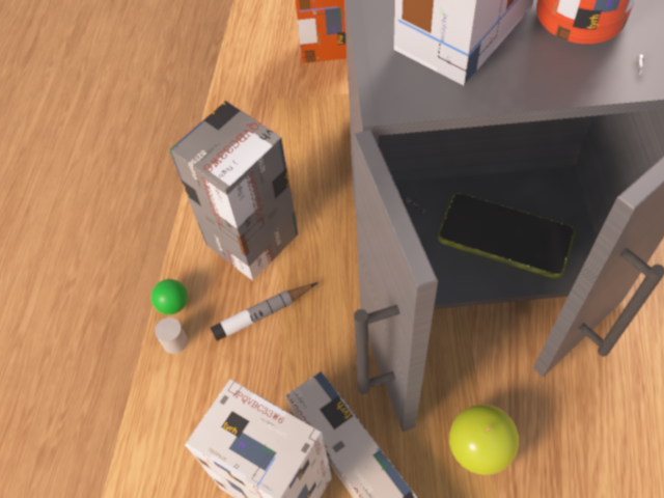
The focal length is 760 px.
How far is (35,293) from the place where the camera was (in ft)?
6.379

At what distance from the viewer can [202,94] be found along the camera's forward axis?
224.6cm

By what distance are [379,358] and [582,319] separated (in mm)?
205

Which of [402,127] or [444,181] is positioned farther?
[444,181]

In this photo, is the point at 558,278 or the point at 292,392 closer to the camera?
the point at 292,392

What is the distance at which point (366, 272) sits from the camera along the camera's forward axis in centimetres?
68.5

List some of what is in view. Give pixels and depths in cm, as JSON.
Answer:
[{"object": "cylinder", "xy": [171, 335], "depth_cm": 79.9}, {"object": "box", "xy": [238, 188], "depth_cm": 72.3}, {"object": "marker", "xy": [258, 311], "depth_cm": 82.8}]

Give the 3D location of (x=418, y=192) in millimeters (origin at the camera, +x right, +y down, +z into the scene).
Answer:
(103, -67, 900)

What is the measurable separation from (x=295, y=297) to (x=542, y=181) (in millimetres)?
326

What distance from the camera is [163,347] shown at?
82.1 centimetres

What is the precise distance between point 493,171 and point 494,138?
2.57 inches

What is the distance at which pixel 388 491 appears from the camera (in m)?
0.704

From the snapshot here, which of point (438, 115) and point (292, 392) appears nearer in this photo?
point (438, 115)

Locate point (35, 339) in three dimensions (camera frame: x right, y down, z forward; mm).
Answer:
(-725, 222, 1879)

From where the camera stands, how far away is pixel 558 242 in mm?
848

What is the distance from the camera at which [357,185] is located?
59.7 centimetres

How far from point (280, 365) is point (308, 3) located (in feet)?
1.463

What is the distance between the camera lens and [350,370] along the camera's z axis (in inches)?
31.75
